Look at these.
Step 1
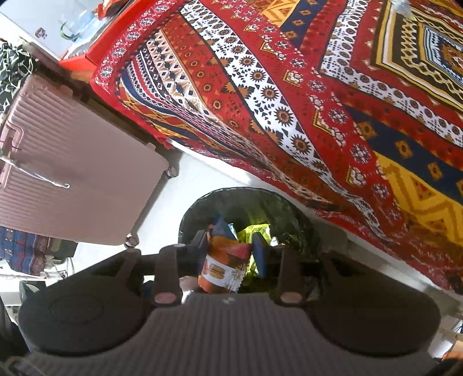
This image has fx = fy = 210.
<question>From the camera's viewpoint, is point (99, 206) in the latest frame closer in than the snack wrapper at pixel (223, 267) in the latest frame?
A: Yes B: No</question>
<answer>B: No</answer>
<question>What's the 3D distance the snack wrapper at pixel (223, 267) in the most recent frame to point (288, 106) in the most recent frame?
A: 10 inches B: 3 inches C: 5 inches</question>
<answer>C: 5 inches</answer>
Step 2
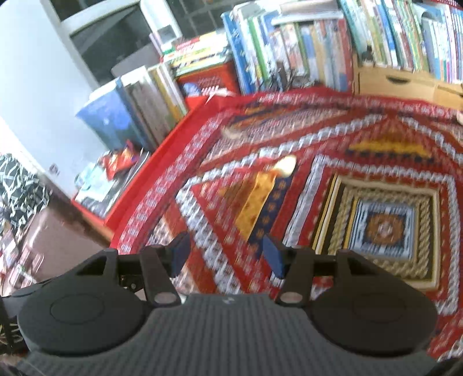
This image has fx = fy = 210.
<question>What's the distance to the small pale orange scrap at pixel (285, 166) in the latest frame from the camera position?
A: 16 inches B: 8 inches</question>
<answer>A: 16 inches</answer>
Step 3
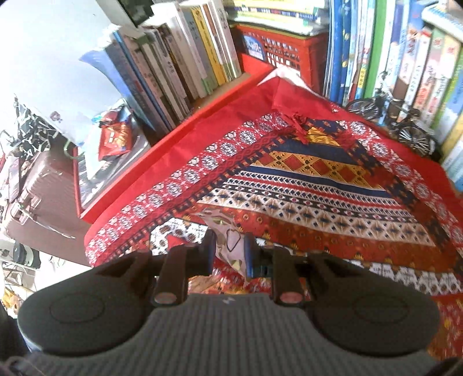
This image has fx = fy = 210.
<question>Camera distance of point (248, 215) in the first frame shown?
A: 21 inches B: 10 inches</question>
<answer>A: 21 inches</answer>
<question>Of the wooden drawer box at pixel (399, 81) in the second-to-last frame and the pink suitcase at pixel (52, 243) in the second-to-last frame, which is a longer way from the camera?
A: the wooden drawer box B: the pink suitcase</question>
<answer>B: the pink suitcase</answer>
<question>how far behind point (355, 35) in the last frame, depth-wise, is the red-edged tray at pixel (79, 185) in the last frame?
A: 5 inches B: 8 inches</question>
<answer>B: 8 inches</answer>
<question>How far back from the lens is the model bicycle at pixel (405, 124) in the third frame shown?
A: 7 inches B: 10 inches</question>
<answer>B: 10 inches</answer>
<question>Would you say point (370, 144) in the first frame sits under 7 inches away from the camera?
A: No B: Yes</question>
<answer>B: Yes</answer>
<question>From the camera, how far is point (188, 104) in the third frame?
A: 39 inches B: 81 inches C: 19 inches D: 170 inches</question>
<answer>C: 19 inches</answer>
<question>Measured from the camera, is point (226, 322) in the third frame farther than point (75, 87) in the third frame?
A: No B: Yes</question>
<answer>A: No</answer>
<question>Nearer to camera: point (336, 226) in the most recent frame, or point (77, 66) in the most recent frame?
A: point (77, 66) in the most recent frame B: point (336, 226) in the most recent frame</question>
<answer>B: point (336, 226) in the most recent frame</answer>
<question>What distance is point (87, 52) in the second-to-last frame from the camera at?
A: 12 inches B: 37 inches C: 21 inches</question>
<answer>C: 21 inches</answer>
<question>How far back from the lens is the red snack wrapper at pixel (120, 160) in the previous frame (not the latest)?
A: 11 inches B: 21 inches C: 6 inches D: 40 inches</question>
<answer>B: 21 inches</answer>
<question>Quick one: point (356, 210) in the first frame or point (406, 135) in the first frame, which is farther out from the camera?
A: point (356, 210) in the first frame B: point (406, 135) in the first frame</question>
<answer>A: point (356, 210) in the first frame</answer>
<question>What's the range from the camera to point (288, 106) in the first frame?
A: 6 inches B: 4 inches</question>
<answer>A: 6 inches</answer>
